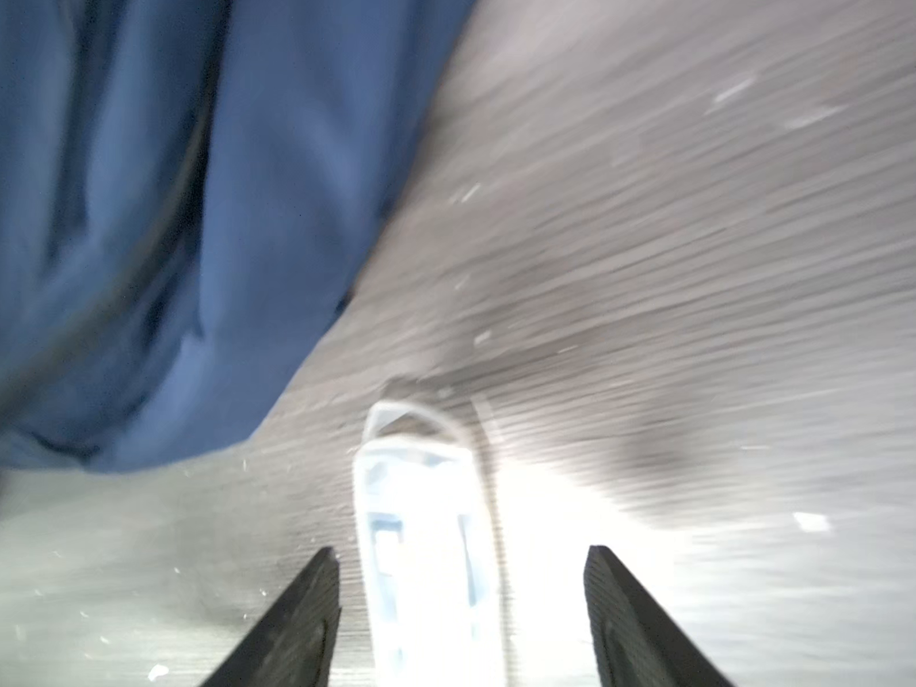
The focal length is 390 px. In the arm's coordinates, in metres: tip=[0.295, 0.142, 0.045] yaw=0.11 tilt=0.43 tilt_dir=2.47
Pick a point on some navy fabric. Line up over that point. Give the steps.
Navy fabric: at (61, 213)
Going straight down, the gripper lands at: (511, 487)
Error right in the picture ≈ -0.099 m
Error up in the picture ≈ 0.078 m
Picture right, in the arm's axes = (cos(yaw), sin(yaw)) = (cos(0.11), sin(0.11)) = (0.994, 0.110)
Picture up, in the arm's axes = (-sin(yaw), cos(yaw)) = (-0.110, 0.994)
Move = error right * picture right + error up * picture up = -0.099 * (0.994, 0.110) + 0.078 * (-0.110, 0.994) = (-0.107, 0.067) m
Goal = tip + move = (0.295, 0.142) + (-0.107, 0.067) = (0.188, 0.209) m
Length of the move = sqrt((-0.107)^2 + 0.067^2) = 0.126 m
Lined up before the move (within 0.02 m)? 0.126 >= 0.02, so no
